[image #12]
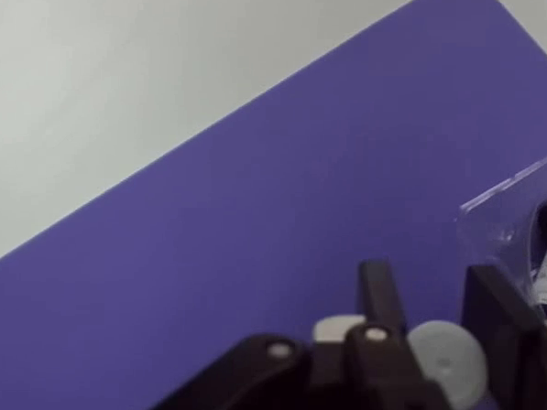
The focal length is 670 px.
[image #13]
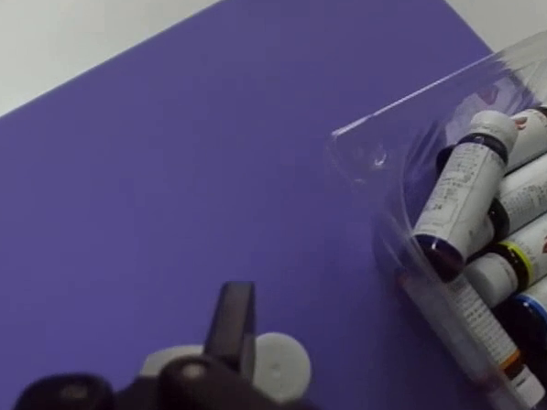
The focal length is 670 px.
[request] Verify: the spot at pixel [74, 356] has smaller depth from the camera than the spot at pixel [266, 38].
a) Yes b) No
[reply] a)
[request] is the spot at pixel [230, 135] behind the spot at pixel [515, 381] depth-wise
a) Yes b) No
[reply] a)
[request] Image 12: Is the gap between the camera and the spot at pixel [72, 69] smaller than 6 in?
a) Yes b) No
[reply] b)
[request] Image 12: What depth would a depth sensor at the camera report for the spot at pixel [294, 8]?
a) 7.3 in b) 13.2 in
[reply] b)
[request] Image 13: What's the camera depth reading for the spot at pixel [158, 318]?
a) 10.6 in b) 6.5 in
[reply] a)
